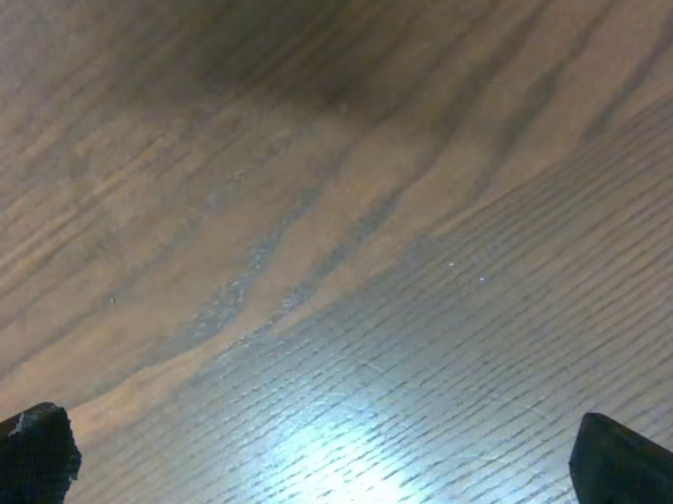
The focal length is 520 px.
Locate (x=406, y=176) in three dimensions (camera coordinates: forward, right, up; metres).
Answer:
(0.200, 0.026, 0.029)

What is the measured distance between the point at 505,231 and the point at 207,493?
16.4cm

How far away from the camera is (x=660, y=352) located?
20.3 centimetres

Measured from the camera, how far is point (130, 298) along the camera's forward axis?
21.0 cm

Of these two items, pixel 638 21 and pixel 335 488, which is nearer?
pixel 638 21

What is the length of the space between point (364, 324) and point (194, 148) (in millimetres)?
96

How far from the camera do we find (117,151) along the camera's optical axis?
8.03 inches

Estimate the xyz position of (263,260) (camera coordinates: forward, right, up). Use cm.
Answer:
(20.6, -2.9, -0.3)

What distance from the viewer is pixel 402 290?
0.205 m

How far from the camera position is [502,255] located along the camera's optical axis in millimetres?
202

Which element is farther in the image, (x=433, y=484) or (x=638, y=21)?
(x=433, y=484)

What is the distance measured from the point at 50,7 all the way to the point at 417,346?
0.196 metres

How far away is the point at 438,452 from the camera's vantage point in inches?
8.28

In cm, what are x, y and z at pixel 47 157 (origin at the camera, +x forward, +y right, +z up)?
(20.5, -11.7, 3.8)

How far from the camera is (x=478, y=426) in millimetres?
209

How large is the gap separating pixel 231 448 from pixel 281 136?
13.0 cm

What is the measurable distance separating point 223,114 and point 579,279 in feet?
0.494

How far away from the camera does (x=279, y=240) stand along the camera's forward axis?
0.672 feet

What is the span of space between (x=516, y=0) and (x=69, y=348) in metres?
0.222

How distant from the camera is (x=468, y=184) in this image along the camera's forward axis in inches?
7.85
